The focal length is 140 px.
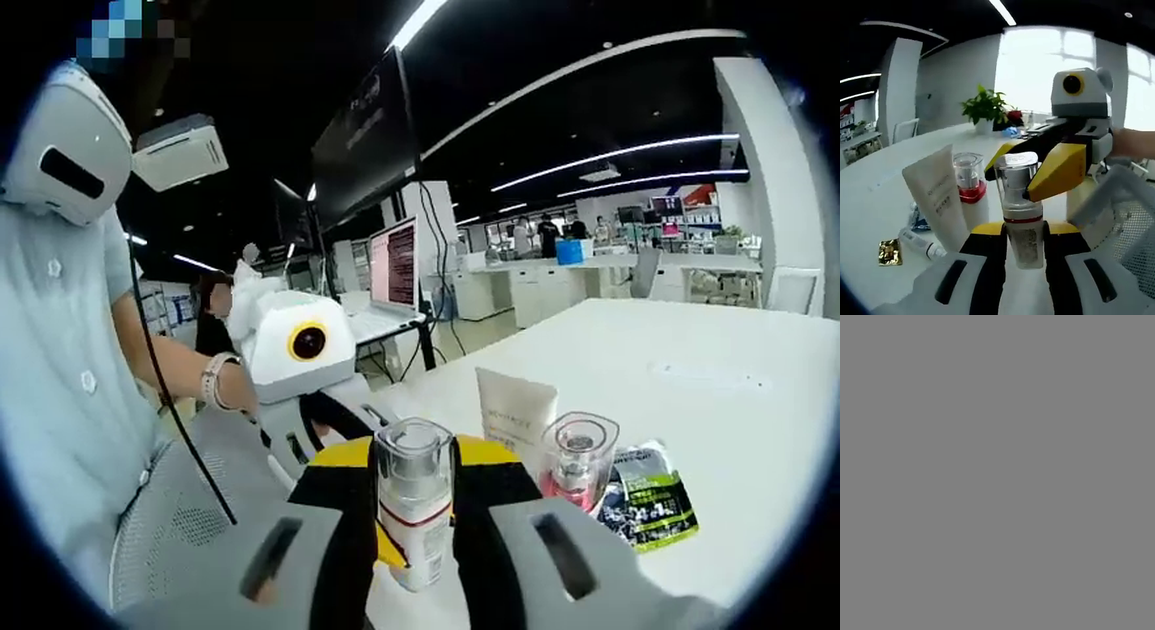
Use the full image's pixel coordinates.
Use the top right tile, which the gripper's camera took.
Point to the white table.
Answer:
[862, 196]

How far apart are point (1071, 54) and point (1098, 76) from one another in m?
2.470

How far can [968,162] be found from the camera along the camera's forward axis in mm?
153

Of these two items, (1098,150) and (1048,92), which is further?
(1048,92)

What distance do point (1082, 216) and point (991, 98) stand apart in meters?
0.964

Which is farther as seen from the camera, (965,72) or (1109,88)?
(965,72)

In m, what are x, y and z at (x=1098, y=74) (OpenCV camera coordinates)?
(0.112, -0.100, 0.109)

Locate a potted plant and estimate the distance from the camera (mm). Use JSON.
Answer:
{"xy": [987, 108], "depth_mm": 958}

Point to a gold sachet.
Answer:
(888, 251)

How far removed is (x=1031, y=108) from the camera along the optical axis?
2.146 metres

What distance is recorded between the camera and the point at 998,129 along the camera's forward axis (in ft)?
3.787

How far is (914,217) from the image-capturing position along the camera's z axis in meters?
0.258

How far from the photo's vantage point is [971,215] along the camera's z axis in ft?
0.523

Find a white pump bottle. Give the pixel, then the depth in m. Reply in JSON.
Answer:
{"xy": [1024, 226], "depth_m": 0.084}

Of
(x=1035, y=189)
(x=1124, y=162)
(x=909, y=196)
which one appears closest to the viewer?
(x=1035, y=189)

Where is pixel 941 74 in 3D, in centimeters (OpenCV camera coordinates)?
(-126.6, -175.7, 243.4)

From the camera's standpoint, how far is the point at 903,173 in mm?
80

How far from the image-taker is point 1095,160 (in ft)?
0.287

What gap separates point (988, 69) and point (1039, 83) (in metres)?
0.948

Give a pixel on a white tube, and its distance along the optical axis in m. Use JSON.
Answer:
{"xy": [934, 196], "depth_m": 0.106}

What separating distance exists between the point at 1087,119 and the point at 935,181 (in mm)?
164

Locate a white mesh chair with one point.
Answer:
(1141, 230)

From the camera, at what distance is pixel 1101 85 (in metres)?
0.107
